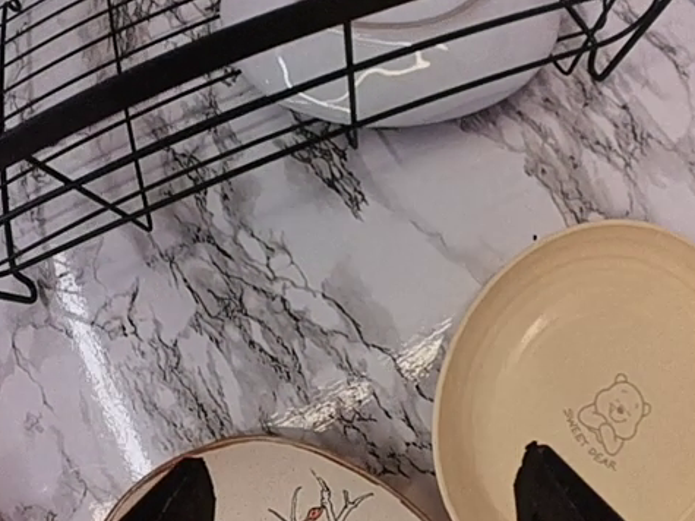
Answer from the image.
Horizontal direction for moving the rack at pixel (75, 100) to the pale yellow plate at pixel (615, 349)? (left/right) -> right
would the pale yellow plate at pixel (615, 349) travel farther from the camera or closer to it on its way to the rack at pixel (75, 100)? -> closer
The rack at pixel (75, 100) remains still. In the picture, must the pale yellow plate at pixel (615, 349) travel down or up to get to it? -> up
